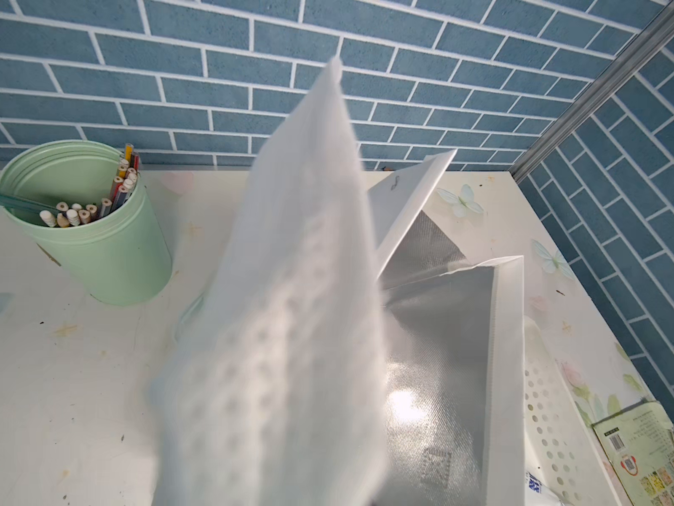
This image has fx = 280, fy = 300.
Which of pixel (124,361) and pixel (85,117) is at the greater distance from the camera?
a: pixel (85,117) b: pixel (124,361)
a
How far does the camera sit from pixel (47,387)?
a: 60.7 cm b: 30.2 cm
b
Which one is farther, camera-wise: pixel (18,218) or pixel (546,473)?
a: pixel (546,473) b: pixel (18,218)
a
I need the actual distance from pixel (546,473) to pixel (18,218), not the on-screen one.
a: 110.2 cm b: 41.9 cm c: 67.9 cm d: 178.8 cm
c
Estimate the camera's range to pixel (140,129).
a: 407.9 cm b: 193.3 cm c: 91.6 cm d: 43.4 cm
d
